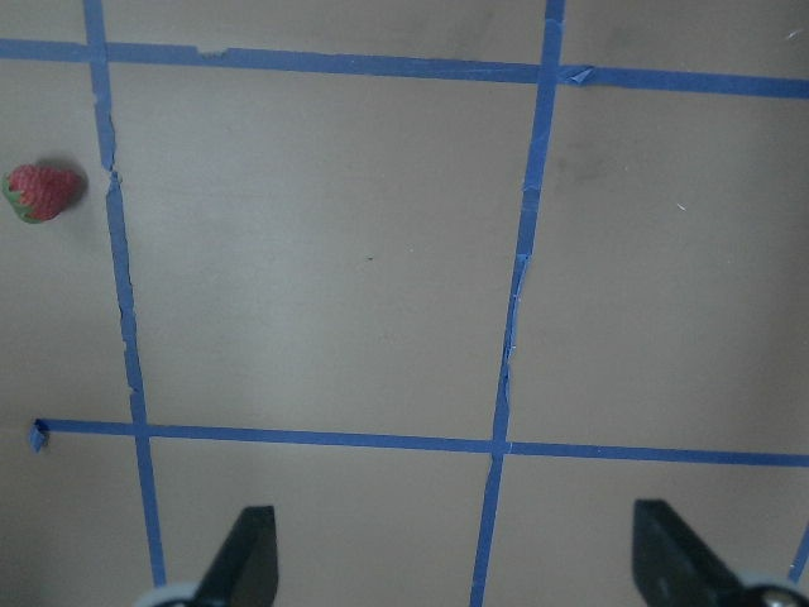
Looking at the strawberry near column 38, row 192, how wide is it? Tell me briefly.
=> The strawberry near column 38, row 192: about 3.4 cm.
Camera-to-strawberry near column 38, row 192 range? Answer in a sentence.
=> That's 32.1 cm.
